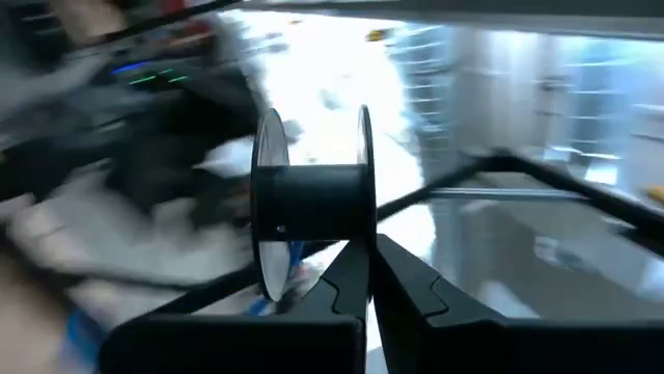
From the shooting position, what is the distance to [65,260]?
63.6 cm

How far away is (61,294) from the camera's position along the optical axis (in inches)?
23.74

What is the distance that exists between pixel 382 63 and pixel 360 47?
26.6cm

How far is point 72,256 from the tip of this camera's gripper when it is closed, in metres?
0.777

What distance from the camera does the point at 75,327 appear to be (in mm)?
619

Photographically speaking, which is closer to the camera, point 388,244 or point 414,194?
point 388,244

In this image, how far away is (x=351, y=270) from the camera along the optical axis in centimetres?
7.7

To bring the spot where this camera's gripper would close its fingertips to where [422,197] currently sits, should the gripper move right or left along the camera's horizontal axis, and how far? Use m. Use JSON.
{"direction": "right", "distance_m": 0.215}

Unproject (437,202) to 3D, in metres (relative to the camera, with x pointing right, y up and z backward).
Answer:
(0.269, -0.032, -0.874)

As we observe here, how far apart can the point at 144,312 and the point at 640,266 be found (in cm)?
100.8

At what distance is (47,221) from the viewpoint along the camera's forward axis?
0.635 m

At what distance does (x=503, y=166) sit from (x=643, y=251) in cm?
34.2

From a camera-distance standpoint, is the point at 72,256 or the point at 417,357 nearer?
the point at 417,357

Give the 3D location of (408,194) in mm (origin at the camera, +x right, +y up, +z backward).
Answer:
(188, -13, -855)

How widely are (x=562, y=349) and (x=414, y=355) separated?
0.032 meters

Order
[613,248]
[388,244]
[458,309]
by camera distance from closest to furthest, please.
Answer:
[458,309]
[388,244]
[613,248]

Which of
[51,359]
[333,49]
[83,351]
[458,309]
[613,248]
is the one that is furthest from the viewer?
[333,49]

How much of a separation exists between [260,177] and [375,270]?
0.162 feet

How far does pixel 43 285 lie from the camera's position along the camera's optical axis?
0.582m

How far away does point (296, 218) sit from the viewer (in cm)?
10.8

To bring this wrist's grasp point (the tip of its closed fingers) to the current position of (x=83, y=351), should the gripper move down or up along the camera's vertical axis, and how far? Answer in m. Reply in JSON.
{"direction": "down", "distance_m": 0.281}

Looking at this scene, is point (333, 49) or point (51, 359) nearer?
point (51, 359)

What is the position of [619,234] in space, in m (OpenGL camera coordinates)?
(0.591, -0.092, -0.687)

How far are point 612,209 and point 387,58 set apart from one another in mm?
2826

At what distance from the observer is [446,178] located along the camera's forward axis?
893 mm

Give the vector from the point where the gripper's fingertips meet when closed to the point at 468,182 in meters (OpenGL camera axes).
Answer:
(0.341, 0.038, -0.766)

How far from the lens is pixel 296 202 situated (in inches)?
4.29
